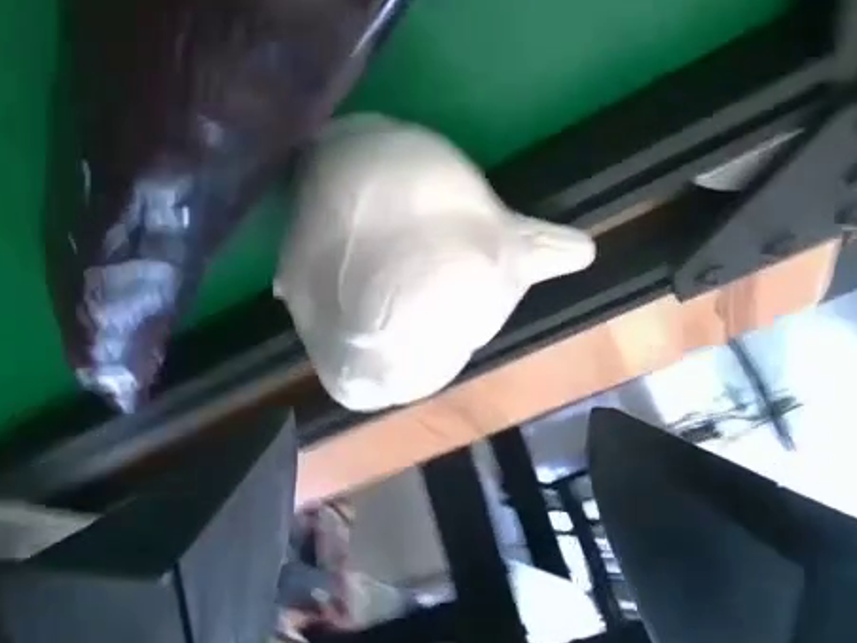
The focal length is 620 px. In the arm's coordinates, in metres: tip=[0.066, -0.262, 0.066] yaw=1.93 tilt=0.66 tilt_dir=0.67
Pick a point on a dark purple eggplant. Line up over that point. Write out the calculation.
Dark purple eggplant: pixel (182, 152)
Going straight down, the gripper lands at: (419, 354)
Error right in the picture ≈ -0.034 m
Error up in the picture ≈ 0.036 m
Picture right, in the arm's axes = (cos(yaw), sin(yaw)) = (cos(1.93), sin(1.93)) = (-0.352, 0.936)
Picture up, in the arm's axes = (-sin(yaw), cos(yaw)) = (-0.936, -0.352)
Move = error right × picture right + error up × picture up = -0.034 × (-0.352, 0.936) + 0.036 × (-0.936, -0.352) = (-0.022, -0.044) m
New position = tip + move = (0.066, -0.262) + (-0.022, -0.044) = (0.044, -0.306) m
Length of the move = √((-0.022)² + (-0.044)²) = 0.049 m
Lined up before moving (within 0.02 m)? 0.049 ≥ 0.02, so no
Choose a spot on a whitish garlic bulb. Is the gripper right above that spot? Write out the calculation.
Whitish garlic bulb: pixel (408, 266)
Going straight down, the gripper lands at: (419, 354)
Error right in the picture ≈ 0.000 m
Error up in the picture ≈ 0.014 m
Picture right, in the arm's axes = (cos(yaw), sin(yaw)) = (cos(1.93), sin(1.93)) = (-0.352, 0.936)
Picture up, in the arm's axes = (-sin(yaw), cos(yaw)) = (-0.936, -0.352)
Move = error right × picture right + error up × picture up = 0.000 × (-0.352, 0.936) + 0.014 × (-0.936, -0.352) = (-0.013, -0.005) m
New position = tip + move = (0.066, -0.262) + (-0.013, -0.005) = (0.053, -0.267) m
Length of the move = √((-0.013)² + (-0.005)²) = 0.014 m
Lined up (within 0.02 m)? 0.014 < 0.02, so yes
